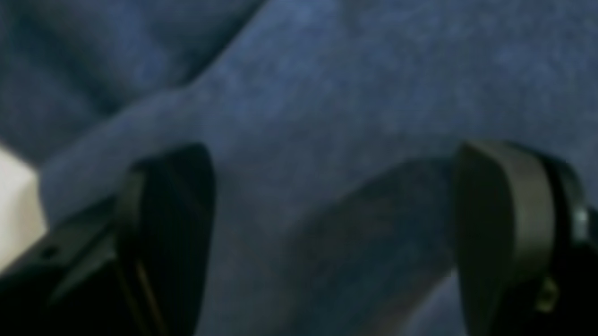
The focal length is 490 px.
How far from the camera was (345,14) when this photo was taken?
0.128 m

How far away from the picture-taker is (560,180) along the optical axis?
0.075 meters

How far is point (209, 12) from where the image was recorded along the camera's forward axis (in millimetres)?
138

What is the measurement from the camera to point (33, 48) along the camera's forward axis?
16.6 centimetres

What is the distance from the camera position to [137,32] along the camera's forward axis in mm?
139

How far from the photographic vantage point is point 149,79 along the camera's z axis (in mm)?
142

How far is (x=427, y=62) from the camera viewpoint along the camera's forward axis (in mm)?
128
